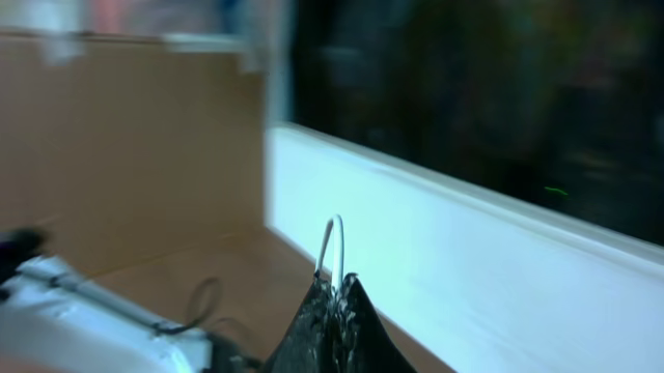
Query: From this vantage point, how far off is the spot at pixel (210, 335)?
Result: 336 millimeters, roughly.
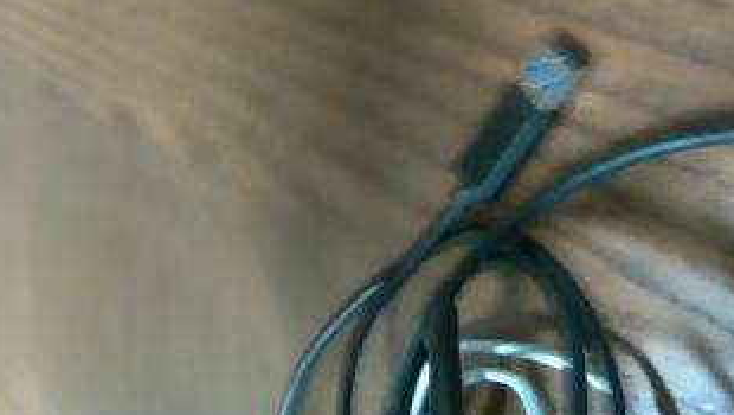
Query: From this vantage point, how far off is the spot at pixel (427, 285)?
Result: 212 millimeters, roughly.
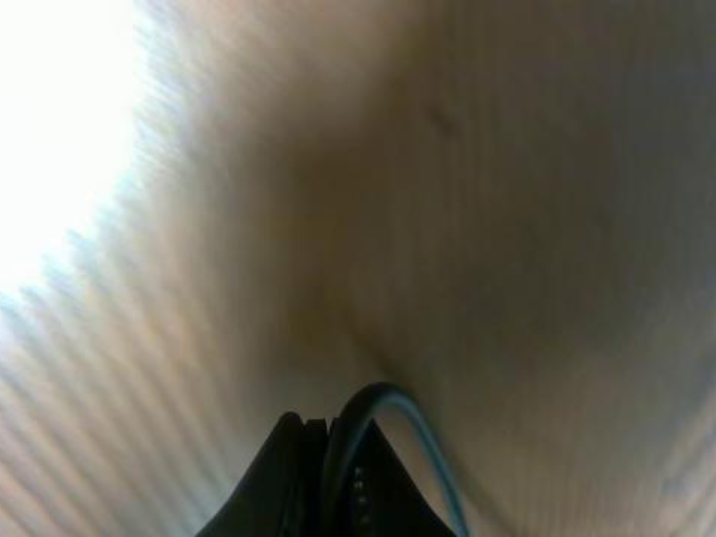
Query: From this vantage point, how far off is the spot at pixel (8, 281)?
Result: 77 millimeters, roughly.
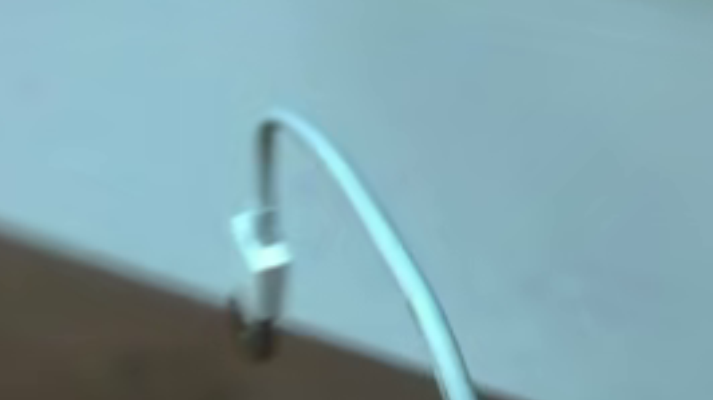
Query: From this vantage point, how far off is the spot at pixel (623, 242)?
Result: 593 millimeters, roughly.
